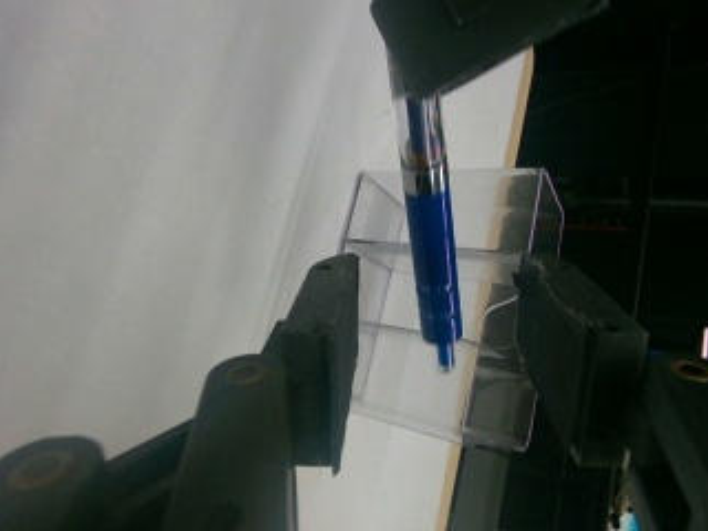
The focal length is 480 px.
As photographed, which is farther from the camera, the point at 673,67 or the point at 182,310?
the point at 673,67

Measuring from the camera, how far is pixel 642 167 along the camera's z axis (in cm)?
119.1

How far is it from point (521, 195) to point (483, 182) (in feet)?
0.067

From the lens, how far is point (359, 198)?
260 mm

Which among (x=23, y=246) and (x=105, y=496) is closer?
(x=105, y=496)

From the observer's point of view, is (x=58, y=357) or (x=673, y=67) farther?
(x=673, y=67)

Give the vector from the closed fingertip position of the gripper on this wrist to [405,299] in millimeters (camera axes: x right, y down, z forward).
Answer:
(6, 7, 112)

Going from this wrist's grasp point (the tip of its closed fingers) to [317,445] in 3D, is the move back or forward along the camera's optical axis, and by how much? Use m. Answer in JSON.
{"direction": "back", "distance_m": 0.035}

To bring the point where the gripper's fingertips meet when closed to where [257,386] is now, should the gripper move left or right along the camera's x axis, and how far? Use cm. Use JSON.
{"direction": "left", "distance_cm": 3.1}

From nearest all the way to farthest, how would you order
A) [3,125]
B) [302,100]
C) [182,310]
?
[3,125] → [182,310] → [302,100]

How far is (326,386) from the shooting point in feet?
0.236

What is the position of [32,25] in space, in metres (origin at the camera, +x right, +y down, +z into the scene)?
(-0.086, -0.064, 0.136)

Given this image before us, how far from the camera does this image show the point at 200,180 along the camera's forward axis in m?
0.182

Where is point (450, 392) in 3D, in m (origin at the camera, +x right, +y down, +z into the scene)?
(0.040, 0.053, 0.196)

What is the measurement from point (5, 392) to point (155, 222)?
0.064 meters

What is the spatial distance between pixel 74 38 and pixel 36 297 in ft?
0.244

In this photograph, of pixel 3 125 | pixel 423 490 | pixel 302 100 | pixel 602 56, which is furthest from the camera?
pixel 602 56

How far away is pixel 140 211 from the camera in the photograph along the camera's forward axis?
0.540ft

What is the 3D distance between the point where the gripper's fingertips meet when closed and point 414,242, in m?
0.016

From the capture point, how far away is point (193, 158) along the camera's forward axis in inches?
7.03

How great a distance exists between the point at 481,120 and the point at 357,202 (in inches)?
7.82

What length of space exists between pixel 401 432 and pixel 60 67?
11.10 inches

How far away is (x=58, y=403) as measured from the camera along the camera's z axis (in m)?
0.149

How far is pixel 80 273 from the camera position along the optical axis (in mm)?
151

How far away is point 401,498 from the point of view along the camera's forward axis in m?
0.342

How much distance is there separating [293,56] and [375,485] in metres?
0.256

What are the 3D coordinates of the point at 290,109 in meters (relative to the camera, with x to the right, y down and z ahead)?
(-0.028, -0.069, 0.217)
